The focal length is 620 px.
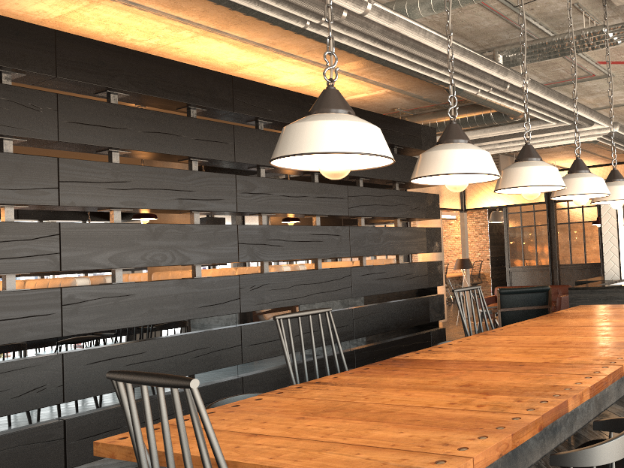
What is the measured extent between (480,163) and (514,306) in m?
6.01

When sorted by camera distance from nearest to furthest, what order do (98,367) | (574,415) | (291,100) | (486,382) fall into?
(574,415), (486,382), (98,367), (291,100)

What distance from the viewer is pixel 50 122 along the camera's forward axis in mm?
4434

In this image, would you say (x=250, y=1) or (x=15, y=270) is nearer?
(x=250, y=1)

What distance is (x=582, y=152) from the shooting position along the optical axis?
1113cm

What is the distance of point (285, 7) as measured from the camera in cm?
383

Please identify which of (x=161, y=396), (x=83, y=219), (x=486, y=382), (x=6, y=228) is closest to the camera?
(x=161, y=396)

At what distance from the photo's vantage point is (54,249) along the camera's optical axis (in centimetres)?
440

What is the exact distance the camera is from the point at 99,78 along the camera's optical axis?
15.2 ft

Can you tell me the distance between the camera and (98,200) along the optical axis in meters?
4.59

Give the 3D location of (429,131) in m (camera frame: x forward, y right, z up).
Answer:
(7.13, 1.27, 1.18)

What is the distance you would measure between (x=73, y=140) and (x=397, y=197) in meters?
3.09

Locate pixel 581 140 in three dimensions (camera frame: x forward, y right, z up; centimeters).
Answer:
(787, 351, 128)

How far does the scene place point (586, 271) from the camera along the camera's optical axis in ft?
37.4

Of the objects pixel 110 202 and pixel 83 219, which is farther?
pixel 83 219

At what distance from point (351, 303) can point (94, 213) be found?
595cm

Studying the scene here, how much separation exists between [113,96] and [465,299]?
8.86ft

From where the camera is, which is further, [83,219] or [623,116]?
[83,219]

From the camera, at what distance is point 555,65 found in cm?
583

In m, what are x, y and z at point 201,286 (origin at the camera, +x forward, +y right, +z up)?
(5.04, -0.73, -0.38)

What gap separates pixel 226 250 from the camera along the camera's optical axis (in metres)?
5.20

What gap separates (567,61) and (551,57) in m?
0.90

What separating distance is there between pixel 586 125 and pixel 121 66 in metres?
4.71
